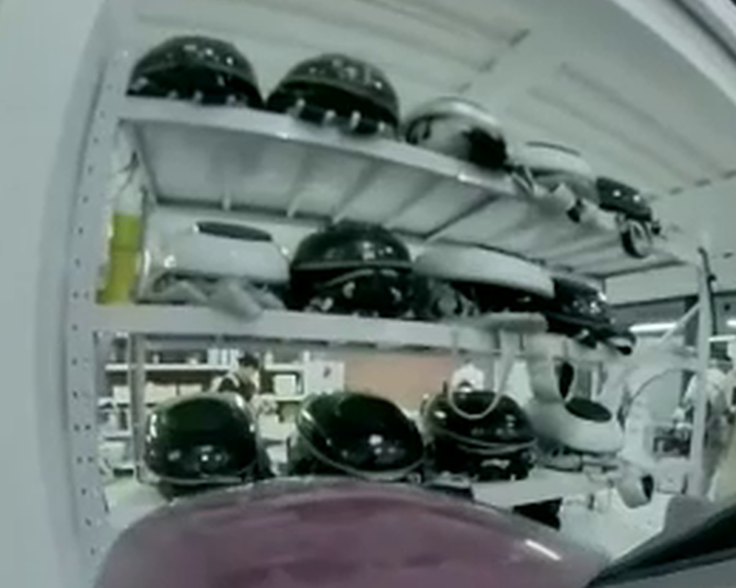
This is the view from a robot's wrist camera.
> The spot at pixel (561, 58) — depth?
I'd say 172.3 centimeters.
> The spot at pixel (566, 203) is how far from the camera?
The camera is 109.8 centimeters from the spot at pixel (566, 203).
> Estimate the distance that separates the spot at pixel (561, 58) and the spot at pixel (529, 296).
Around 128.2 centimeters, point to point.
